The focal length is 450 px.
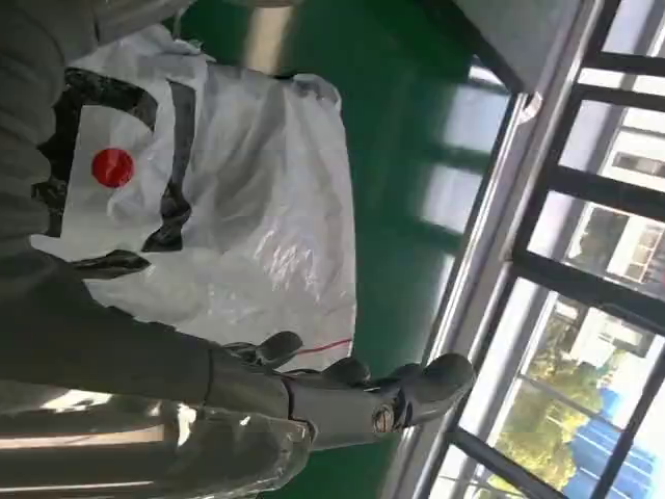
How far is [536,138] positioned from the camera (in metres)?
2.776

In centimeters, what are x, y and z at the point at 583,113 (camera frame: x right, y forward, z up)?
(162.1, 280.6, 87.6)

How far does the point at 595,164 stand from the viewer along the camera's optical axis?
2.781 m

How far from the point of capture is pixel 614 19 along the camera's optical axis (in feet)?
8.737

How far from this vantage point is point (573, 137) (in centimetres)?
284.7

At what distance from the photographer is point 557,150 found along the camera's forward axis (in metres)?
2.869

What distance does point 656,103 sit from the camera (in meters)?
2.571

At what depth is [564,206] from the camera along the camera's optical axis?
288.2 cm

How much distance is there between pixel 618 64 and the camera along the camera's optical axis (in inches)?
104.83

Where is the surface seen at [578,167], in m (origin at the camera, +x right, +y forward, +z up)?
(1.604, 2.838, 0.533)

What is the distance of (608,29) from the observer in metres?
2.664

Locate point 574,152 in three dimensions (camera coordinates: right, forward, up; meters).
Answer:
(1.580, 2.846, 0.636)
